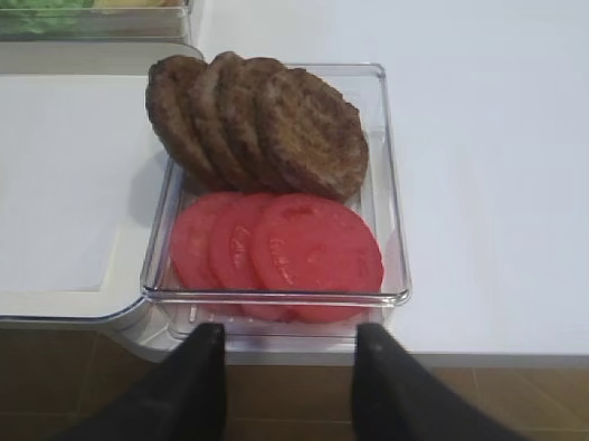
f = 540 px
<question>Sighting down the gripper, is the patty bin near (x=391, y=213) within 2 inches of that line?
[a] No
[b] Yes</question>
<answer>a</answer>
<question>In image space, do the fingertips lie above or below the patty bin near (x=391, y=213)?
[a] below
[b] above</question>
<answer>a</answer>
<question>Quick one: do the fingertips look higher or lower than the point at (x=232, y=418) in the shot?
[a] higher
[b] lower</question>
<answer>a</answer>
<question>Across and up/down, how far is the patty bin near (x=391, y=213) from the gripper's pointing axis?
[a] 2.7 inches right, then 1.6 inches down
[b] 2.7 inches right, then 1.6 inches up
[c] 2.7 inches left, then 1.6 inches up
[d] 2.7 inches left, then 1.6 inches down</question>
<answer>a</answer>
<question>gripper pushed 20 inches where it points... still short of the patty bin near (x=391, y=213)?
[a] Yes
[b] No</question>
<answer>b</answer>
